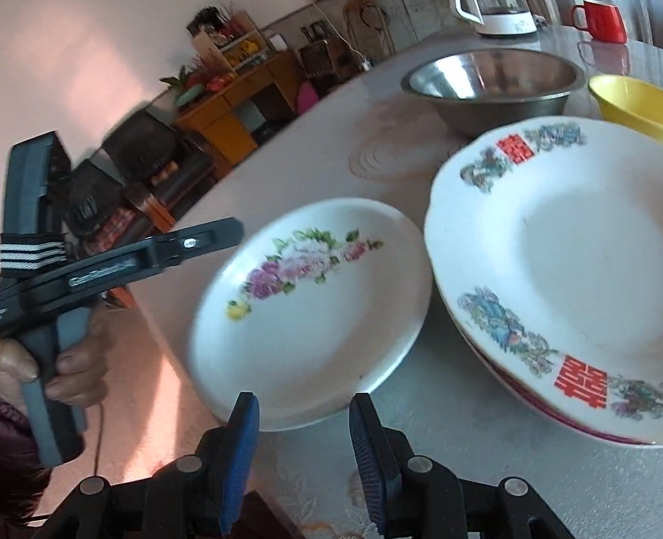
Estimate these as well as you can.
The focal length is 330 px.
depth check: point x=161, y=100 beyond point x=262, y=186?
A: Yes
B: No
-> A
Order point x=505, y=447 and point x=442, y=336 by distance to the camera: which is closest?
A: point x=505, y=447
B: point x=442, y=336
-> A
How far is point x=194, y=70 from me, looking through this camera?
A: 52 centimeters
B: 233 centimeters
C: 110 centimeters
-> B
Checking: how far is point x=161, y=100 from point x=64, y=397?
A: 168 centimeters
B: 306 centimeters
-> B
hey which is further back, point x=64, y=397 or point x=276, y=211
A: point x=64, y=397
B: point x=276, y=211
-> B
